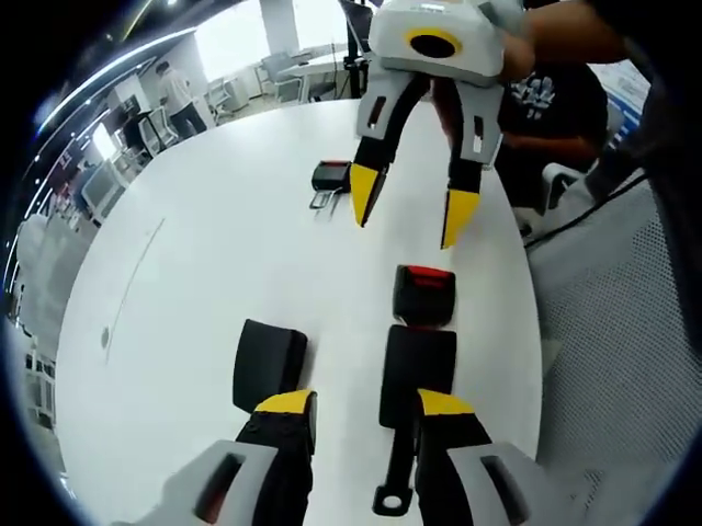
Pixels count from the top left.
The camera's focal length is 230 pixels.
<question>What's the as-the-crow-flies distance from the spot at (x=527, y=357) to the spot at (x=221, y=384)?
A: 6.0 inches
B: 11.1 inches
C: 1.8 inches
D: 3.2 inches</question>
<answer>B</answer>
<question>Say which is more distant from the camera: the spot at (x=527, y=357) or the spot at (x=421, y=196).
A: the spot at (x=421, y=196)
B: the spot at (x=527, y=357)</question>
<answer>A</answer>
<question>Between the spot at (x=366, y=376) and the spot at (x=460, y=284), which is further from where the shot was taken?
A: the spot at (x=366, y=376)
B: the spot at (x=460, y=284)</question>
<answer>B</answer>
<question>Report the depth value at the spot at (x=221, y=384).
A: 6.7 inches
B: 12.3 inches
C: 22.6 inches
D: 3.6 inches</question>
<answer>A</answer>
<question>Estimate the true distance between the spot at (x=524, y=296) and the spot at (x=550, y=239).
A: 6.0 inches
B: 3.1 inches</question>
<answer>B</answer>
